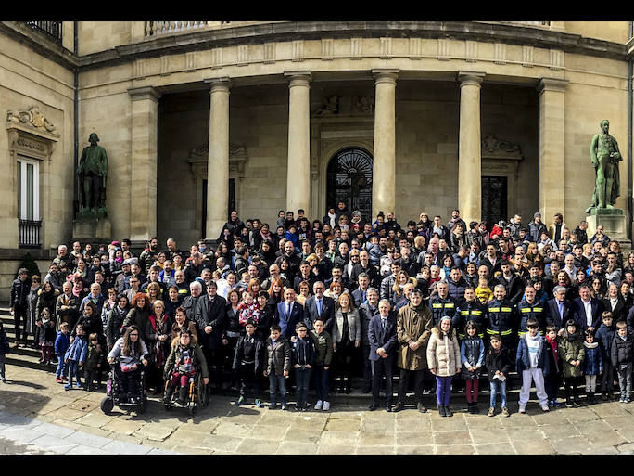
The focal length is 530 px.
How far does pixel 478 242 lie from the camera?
497 inches

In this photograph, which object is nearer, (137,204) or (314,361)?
(314,361)

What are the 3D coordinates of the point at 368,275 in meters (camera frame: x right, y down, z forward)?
(1.00, 0.72, 10.22)

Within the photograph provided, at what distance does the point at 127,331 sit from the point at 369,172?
13.0 metres

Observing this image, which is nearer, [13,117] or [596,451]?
[596,451]

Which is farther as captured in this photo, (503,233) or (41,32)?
(41,32)

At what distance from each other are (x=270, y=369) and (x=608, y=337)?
566cm

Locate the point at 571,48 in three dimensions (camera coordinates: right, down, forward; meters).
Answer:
(8.38, -6.23, 16.99)

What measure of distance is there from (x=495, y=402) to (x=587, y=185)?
11.4m

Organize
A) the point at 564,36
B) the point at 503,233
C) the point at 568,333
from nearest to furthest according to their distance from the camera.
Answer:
the point at 568,333
the point at 503,233
the point at 564,36

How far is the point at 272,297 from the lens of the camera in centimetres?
959

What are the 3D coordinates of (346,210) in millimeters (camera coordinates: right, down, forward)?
(1110, -1048, 19986)

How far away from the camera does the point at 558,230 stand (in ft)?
46.5

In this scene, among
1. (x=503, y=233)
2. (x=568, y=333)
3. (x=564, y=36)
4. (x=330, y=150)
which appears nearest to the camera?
(x=568, y=333)

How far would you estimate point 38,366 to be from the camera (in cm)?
1121

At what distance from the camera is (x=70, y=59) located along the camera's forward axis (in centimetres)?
1952

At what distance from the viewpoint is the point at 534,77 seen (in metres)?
17.0

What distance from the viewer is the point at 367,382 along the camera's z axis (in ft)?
30.1

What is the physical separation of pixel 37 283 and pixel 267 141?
11.0 metres

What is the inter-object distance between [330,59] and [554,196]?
28.0 ft

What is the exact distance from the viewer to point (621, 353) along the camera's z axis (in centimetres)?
846

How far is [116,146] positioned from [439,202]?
39.0ft

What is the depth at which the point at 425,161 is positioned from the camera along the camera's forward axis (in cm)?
1969
